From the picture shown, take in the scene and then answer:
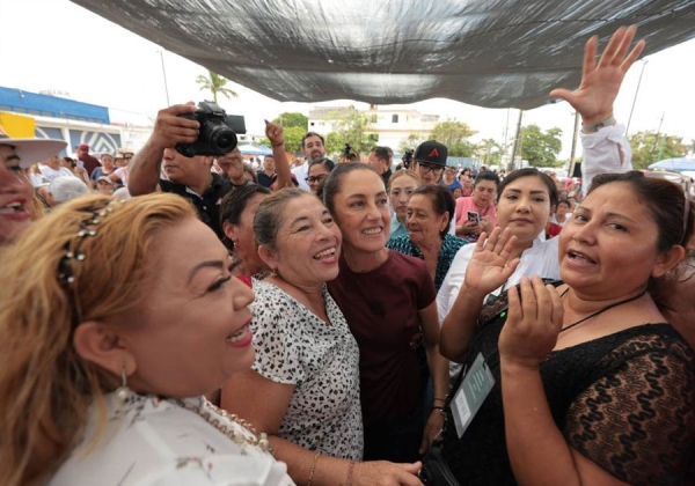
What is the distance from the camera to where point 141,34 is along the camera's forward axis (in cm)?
360

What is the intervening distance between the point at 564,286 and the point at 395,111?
64.9 m

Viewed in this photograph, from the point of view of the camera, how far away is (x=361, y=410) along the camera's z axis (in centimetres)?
177

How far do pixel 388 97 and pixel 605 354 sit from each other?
6044 mm

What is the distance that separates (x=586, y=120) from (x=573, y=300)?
1083 millimetres

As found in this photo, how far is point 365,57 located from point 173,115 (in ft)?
9.23

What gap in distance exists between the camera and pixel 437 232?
2729 mm

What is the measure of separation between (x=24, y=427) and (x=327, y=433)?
1004mm

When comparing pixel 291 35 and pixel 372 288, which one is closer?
pixel 372 288

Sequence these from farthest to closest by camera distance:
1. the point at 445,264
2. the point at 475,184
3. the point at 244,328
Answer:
the point at 475,184
the point at 445,264
the point at 244,328

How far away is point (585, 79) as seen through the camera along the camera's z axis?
1881mm

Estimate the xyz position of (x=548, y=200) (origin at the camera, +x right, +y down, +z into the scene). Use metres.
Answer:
(1.29, -0.27, 2.33)

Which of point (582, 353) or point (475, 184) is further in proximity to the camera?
point (475, 184)

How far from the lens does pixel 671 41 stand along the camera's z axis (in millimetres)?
3268

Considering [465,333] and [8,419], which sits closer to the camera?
[8,419]

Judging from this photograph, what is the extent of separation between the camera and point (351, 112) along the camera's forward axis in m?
47.6

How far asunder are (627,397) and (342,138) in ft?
154

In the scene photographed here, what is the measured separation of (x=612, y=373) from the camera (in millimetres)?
1009

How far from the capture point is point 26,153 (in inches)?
69.6

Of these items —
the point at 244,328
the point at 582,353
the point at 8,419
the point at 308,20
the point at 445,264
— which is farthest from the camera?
the point at 308,20

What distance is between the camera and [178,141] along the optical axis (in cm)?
215

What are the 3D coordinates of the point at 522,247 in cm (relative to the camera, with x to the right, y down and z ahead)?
(112, 3, 233)

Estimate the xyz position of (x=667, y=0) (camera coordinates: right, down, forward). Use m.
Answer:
(2.24, -1.69, 2.55)
